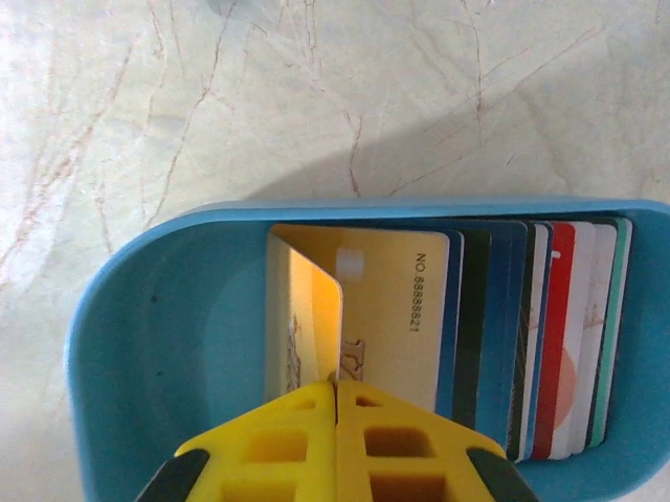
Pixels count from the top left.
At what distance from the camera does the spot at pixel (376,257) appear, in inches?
4.6 in
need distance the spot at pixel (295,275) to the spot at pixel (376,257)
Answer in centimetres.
2.4 cm
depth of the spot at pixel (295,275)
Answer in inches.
4.4 in
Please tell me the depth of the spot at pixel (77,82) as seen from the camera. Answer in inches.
4.7 in
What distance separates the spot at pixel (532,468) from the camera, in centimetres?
14.6 cm
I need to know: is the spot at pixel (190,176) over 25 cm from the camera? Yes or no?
no
